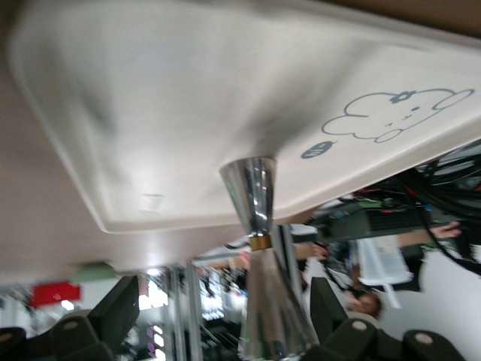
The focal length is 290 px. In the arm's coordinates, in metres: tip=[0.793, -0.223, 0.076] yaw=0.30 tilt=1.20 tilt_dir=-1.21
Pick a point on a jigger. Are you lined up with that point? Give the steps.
Jigger: pixel (259, 256)
Spot straight below the gripper: (207, 165)
Offset right in the image ≈ 0.023 m
Offset up in the image ≈ -0.012 m
Image right, in the arm's axes = (cos(yaw), sin(yaw)) = (cos(0.30), sin(0.30)) = (0.955, 0.296)
Image up, in the arm's axes = (-sin(yaw), cos(yaw)) = (-0.296, 0.955)
Move = offset right × image right + offset up × image up = 0.023 × (0.955, 0.296) + (-0.012) × (-0.296, 0.955) = (0.026, -0.005) m
Target = tip + move = (0.793, -0.223) + (0.026, -0.005) = (0.819, -0.228) m
Length of the move = √(0.026² + (-0.005)²) = 0.026 m
Lined up (within 0.02 m)? 0.026 ≥ 0.02, so no
